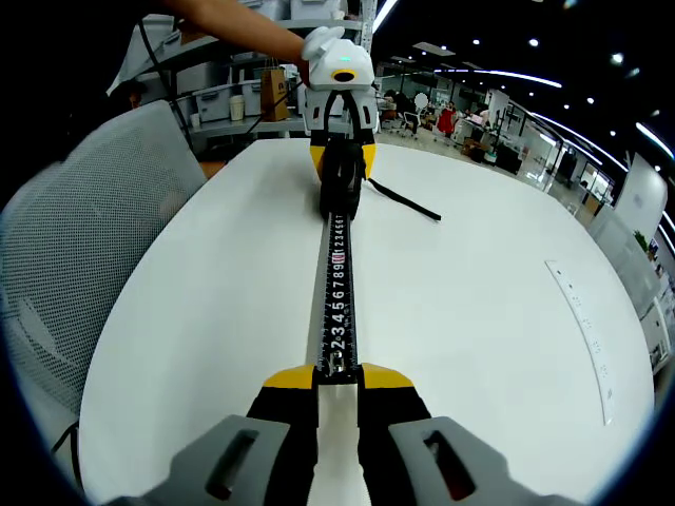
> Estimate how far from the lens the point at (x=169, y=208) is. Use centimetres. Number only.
26.6
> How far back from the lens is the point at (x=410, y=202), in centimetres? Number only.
31.1
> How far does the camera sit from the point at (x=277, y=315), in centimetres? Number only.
17.0
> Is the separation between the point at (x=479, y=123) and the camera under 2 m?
No.
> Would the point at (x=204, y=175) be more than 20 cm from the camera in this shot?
Yes.
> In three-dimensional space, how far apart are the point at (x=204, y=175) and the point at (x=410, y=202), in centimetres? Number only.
36.9
